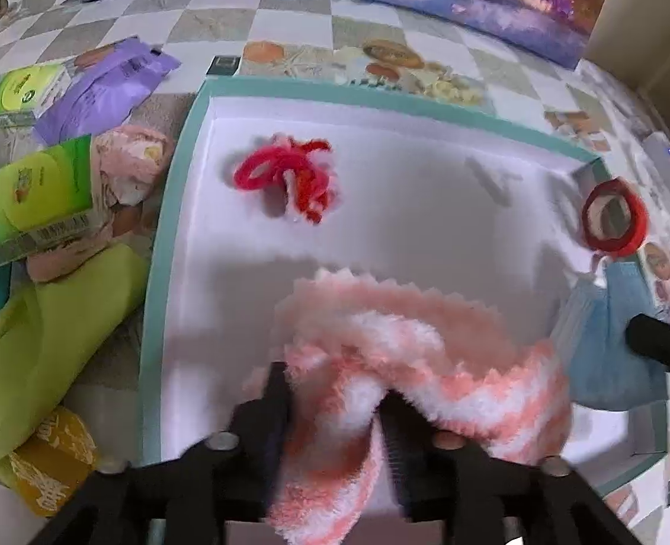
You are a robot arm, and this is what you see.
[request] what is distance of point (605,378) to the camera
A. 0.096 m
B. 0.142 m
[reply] B. 0.142 m
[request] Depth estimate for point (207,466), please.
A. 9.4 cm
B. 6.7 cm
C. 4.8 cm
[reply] B. 6.7 cm
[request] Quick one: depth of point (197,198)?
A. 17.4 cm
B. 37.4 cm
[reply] A. 17.4 cm
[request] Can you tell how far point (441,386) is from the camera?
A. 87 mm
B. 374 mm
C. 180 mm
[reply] A. 87 mm
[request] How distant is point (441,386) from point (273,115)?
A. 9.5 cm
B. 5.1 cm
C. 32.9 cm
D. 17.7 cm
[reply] D. 17.7 cm
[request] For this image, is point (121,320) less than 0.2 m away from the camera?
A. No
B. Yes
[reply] B. Yes
